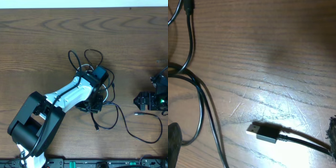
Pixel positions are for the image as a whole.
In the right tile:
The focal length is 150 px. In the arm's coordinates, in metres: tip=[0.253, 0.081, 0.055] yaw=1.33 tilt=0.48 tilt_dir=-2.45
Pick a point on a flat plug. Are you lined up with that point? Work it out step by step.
Flat plug: pixel (264, 132)
Where the gripper would land: (276, 107)
Error right in the image ~ -0.012 m
Error up in the image ~ -0.030 m
Image right, in the arm's axes = (cos(yaw), sin(yaw)) = (cos(1.33), sin(1.33)) = (0.238, 0.971)
Image up, in the arm's axes = (-sin(yaw), cos(yaw)) = (-0.971, 0.238)
Move = error right * image right + error up * image up = -0.012 * (0.238, 0.971) + (-0.030) * (-0.971, 0.238) = (0.026, -0.019) m
New position = tip + move = (0.253, 0.081) + (0.026, -0.019) = (0.279, 0.062) m
Distance to move = sqrt(0.026**2 + (-0.019)**2) = 0.032 m
Lined up (within 0.02 m)? 0.032 >= 0.02, so no
